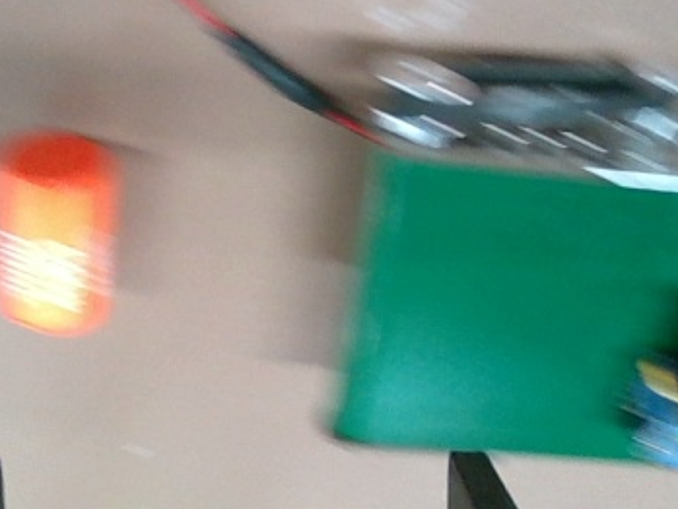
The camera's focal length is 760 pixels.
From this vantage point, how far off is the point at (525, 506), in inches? 19.8 in
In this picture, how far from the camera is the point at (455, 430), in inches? 13.8 in
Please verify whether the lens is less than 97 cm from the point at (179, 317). yes
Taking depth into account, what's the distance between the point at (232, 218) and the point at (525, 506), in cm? 28.2 cm
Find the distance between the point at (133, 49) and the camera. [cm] 30.9 cm
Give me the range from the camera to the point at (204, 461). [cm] 46.5 cm
